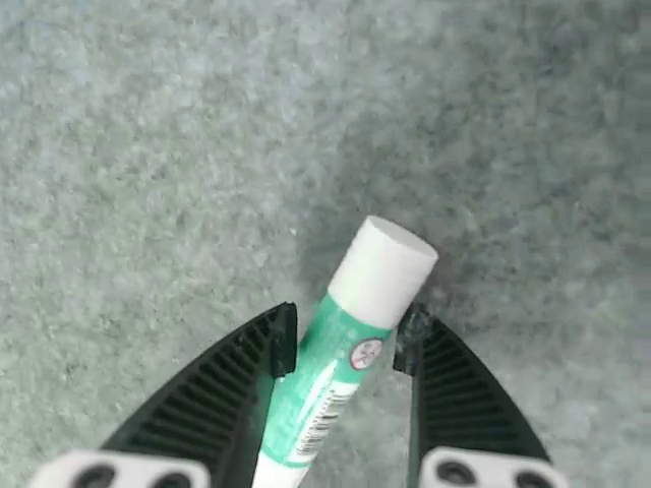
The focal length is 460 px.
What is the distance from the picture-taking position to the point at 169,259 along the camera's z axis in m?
0.154

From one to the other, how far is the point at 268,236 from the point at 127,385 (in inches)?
3.07

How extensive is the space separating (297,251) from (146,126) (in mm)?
68

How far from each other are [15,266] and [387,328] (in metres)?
0.152

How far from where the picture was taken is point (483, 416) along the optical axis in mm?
88

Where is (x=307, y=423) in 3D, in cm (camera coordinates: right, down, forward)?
(-0.7, 4.5, 11.6)

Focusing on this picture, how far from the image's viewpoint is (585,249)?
111 mm

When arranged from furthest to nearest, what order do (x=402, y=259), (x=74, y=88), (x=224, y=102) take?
(x=74, y=88) > (x=224, y=102) > (x=402, y=259)

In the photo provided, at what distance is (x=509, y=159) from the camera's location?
11.6 cm

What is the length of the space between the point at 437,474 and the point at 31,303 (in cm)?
17.0

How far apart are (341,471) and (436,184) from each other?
8.9cm

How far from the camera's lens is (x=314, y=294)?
0.136m

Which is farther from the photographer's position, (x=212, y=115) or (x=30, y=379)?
(x=30, y=379)

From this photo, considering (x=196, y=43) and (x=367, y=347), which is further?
(x=196, y=43)

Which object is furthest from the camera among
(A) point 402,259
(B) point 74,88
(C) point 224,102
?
(B) point 74,88

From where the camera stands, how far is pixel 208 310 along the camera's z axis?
0.490ft

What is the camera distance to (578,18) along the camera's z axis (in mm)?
109

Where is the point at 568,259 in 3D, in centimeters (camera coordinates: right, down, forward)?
(5.7, 0.4, 11.3)

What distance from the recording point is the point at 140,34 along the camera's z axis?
151mm

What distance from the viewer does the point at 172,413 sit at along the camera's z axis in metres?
0.087

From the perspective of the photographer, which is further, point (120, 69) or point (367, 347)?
point (120, 69)

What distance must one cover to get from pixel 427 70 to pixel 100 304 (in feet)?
0.443

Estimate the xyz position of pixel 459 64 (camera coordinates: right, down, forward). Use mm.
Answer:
(32, -46, 118)
